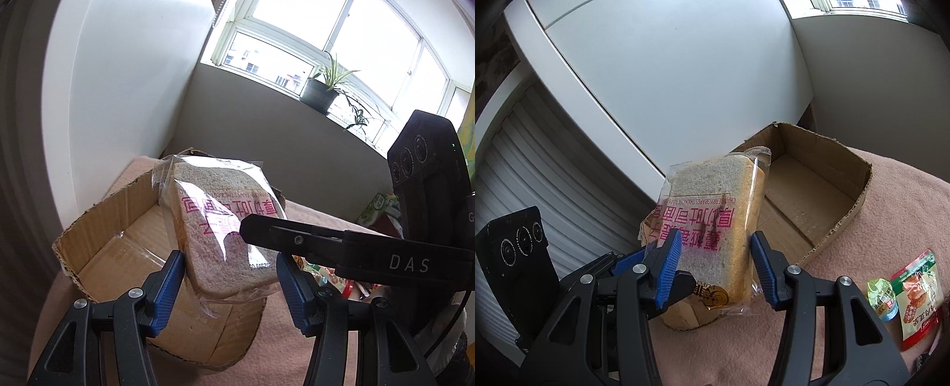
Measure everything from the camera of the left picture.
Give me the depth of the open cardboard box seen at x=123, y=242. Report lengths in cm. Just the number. 19
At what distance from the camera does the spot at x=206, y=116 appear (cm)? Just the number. 72
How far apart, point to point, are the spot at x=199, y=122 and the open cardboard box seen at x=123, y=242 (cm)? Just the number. 63
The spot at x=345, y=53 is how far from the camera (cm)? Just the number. 114
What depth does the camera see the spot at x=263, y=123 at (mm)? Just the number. 739
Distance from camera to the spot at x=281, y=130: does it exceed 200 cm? Nope
